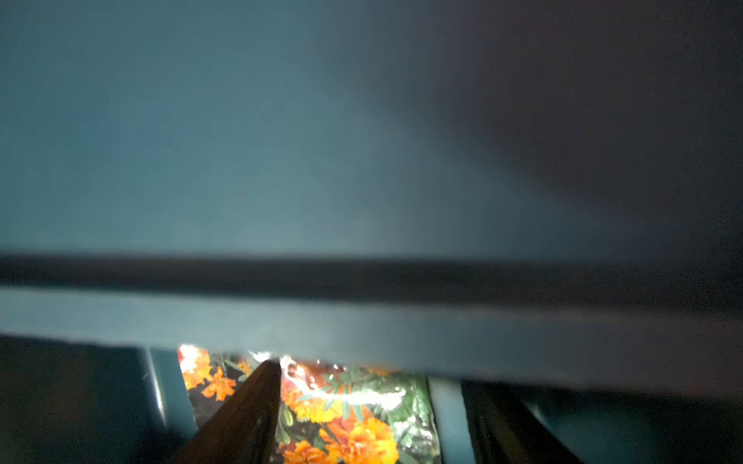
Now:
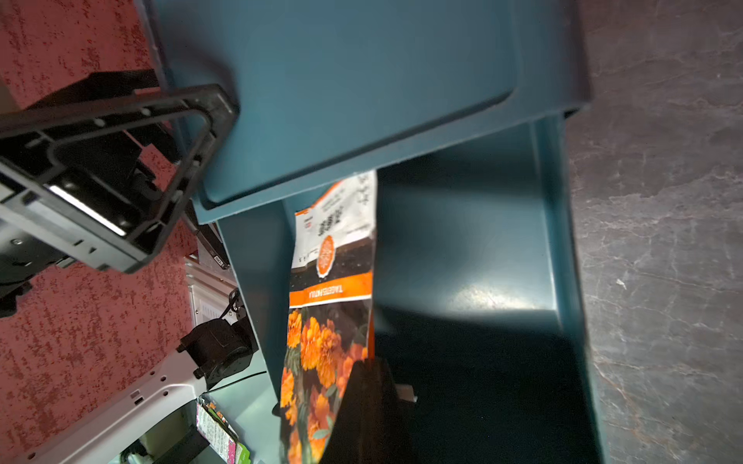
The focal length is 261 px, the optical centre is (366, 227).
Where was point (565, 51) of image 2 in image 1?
moved
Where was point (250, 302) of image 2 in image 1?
moved
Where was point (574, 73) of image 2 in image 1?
moved
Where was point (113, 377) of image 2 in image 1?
out of view
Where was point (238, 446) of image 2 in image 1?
out of view
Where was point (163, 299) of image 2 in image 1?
out of view
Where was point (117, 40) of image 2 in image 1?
out of view
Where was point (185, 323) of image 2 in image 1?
out of view
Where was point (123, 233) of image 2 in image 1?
out of view
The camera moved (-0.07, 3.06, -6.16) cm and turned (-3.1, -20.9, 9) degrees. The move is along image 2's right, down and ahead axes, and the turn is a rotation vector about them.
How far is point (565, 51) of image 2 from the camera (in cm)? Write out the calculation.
In image 1: it moved, so can't triangulate
Depth ≈ 6.2 cm
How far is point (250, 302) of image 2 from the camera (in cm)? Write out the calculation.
In image 1: it moved, so can't triangulate
Depth ≈ 17.9 cm
